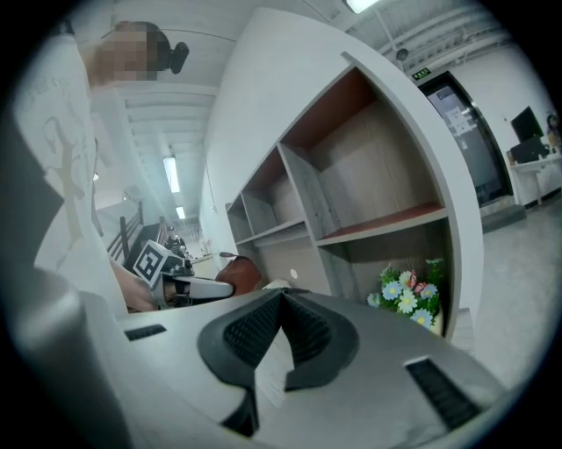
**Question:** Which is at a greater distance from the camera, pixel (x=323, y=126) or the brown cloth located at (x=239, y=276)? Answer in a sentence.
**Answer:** When pixel (x=323, y=126) and the brown cloth located at (x=239, y=276) are compared by camera distance, the farther is pixel (x=323, y=126).

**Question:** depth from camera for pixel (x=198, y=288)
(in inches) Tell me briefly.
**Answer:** The camera sees pixel (x=198, y=288) at a depth of 7 in.

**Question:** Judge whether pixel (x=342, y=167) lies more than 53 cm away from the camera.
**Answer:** no

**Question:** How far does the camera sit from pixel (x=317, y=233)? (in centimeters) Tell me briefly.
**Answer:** The camera sees pixel (x=317, y=233) at a depth of 31 cm.

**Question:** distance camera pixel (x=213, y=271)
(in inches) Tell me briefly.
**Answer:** The range from the camera to pixel (x=213, y=271) is 60 in.

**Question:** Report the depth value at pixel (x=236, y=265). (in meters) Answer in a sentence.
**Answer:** From where the picture was taken, pixel (x=236, y=265) is about 0.25 m away.

